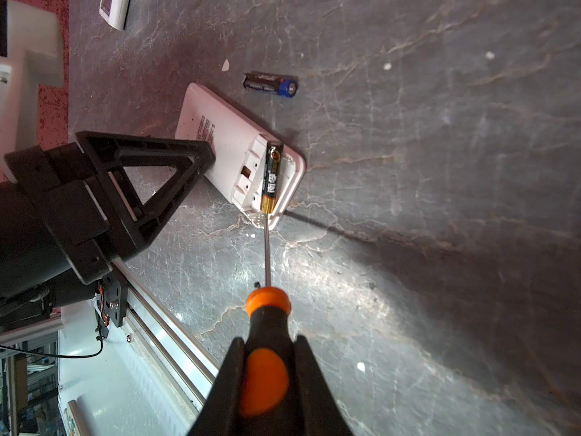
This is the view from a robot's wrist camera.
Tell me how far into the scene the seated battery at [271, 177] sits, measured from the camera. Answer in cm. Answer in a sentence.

Looking through the camera, the seated battery at [271, 177] is about 15.1 cm away.

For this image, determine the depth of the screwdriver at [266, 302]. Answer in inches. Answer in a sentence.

Relative to the camera, the screwdriver at [266, 302] sits at a depth of 3.8 in.

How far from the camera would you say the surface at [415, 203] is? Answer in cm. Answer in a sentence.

The z-distance from the camera to the surface at [415, 203] is 12.3 cm.

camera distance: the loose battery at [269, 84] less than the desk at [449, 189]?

no

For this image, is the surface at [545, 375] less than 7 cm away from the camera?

no

